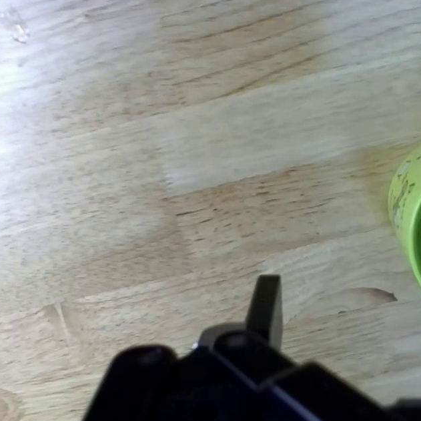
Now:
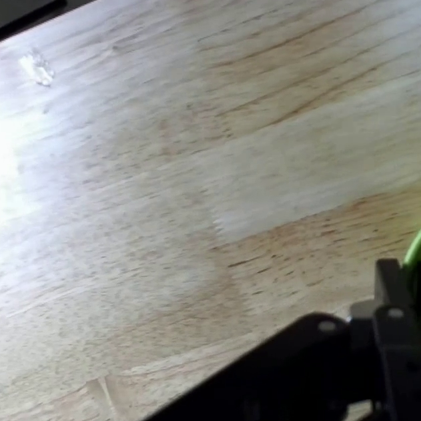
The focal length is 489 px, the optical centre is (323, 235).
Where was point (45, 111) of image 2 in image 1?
[20, 64]
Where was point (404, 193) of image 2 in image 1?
[328, 166]
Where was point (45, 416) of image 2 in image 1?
[4, 334]
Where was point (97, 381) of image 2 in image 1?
[53, 306]
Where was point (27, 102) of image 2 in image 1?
[3, 54]
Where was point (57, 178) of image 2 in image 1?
[27, 125]
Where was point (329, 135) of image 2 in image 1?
[269, 111]
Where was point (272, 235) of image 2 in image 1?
[215, 191]
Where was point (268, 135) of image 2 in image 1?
[217, 106]
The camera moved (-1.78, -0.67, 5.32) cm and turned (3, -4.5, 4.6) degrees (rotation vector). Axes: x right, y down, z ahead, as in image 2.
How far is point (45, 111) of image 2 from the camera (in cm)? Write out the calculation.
Same point in image 1: (20, 64)
Lens distortion: small
Without the rotation = (20, 64) rotated by (-3, 4.5, -4.6) degrees = (64, 121)
Parallax in x = 64 - 45 = 19 px
Pixels from centre = 64 - 323 = -259 px
Depth = (focal length * move right - pixels from centre * move ahead) / parallax = (489 * (-1.78) - (-259) * 5.32) / 19 = (-870.42 - (-1377.88)) / 19 = 507.46 / 19 = 26.7 cm
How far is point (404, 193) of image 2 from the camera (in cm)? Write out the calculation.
Same point in image 1: (328, 166)
Lens distortion: small
Without the rotation = (328, 166) rotated by (-3, 4.5, -4.6) degrees = (362, 190)
Parallax in x = 362 - 404 = -42 px
Pixels from centre = 362 - 323 = 39 px
Depth = (focal length * move right - pixels from centre * move ahead) / parallax = (489 * (-1.78) - 39 * 5.32) / (-42) = (-870.42 - 207.48) / (-42) = -1077.9 / (-42) = 25.7 cm
